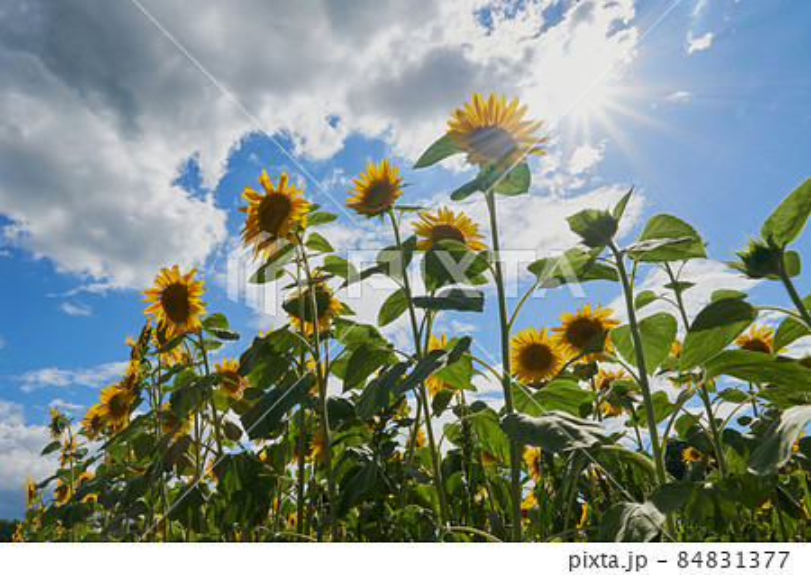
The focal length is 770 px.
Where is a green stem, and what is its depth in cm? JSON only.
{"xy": [507, 366], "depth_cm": 173.0}
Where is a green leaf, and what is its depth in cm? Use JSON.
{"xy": [554, 431], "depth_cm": 138.0}
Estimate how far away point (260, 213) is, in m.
2.520
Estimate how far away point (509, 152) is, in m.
2.042
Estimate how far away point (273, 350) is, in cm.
231.9
